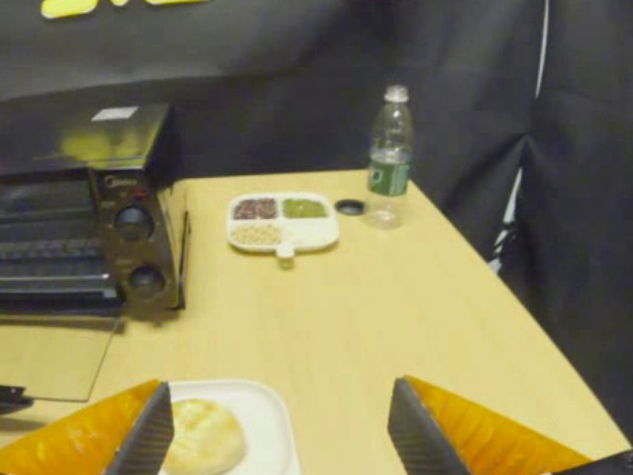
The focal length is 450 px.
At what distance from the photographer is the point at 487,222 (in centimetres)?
110.9

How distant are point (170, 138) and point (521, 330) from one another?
1.635 ft

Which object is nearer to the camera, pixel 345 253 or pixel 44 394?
pixel 44 394

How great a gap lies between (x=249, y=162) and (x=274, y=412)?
0.62 m

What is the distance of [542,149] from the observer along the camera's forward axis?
950mm

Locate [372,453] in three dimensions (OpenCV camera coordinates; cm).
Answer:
(5.0, 20.1, 32.0)

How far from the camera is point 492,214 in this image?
3.601ft

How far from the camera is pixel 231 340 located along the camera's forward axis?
42.8 cm

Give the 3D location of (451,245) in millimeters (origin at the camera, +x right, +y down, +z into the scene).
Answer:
(191, 14, 599)

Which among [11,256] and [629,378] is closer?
[11,256]

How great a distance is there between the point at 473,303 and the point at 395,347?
0.13 m

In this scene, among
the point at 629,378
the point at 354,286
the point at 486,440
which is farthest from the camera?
the point at 629,378

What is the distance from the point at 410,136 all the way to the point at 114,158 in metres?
0.39

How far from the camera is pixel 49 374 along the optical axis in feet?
1.17

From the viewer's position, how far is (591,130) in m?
0.80

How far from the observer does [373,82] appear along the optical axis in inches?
33.29

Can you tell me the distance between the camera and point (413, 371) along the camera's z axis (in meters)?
0.40

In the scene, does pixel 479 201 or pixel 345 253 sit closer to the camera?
pixel 345 253

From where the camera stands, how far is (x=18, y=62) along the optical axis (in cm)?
63.6

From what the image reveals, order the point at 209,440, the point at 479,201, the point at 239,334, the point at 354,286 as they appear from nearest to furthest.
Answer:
the point at 209,440
the point at 239,334
the point at 354,286
the point at 479,201

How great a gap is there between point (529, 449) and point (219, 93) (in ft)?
2.69

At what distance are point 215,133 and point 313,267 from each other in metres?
0.43

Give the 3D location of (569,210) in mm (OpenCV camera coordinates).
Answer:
(593, -65, 901)
